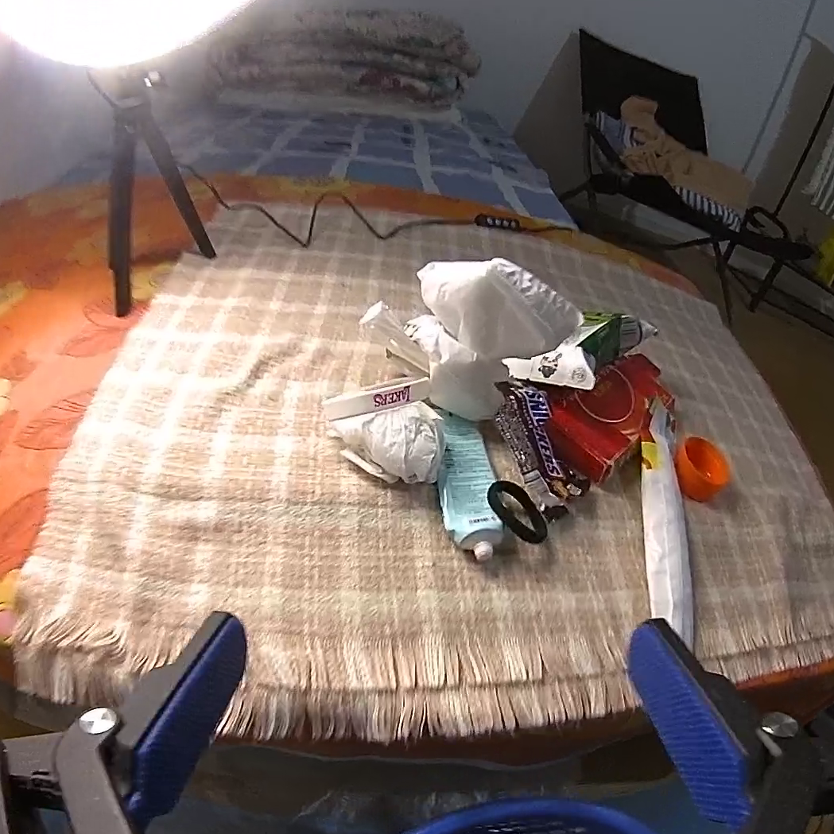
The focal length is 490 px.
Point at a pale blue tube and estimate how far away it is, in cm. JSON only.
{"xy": [472, 525], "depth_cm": 26.1}
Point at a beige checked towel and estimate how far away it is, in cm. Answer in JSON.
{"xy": [203, 489], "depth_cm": 25.5}
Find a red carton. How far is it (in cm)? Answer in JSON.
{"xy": [596, 428], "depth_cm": 32.2}
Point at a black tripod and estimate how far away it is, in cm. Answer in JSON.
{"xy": [133, 112], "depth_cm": 24.1}
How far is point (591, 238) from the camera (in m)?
0.656
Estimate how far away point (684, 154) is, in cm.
117.5
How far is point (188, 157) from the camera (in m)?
0.665
